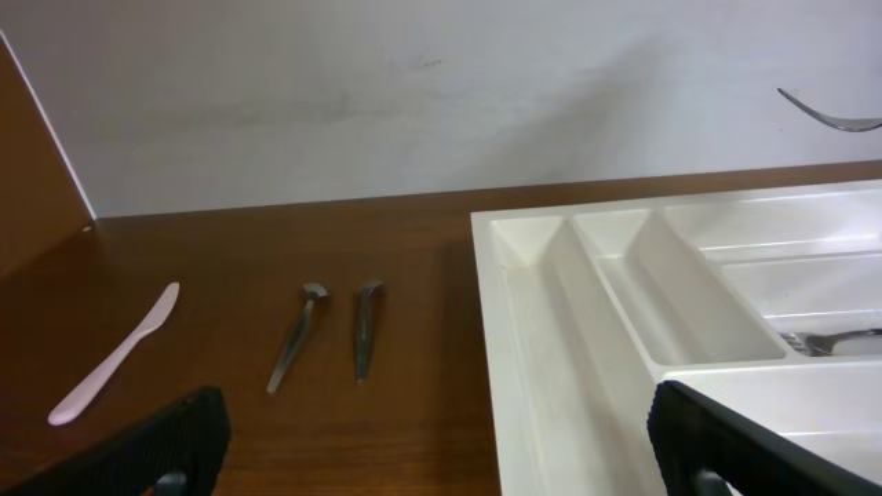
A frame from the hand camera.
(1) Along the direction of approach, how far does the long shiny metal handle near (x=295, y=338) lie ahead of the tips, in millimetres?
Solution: 232 millimetres
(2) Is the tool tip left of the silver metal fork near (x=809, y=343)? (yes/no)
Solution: yes
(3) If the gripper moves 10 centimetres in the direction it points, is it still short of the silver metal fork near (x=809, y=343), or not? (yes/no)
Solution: yes
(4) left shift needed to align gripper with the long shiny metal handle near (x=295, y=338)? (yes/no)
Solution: yes
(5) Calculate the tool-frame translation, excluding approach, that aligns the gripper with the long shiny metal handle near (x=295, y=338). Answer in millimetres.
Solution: 123 millimetres left and 160 millimetres down
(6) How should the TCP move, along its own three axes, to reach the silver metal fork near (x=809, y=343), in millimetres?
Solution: 264 millimetres right, 129 millimetres down and 186 millimetres forward
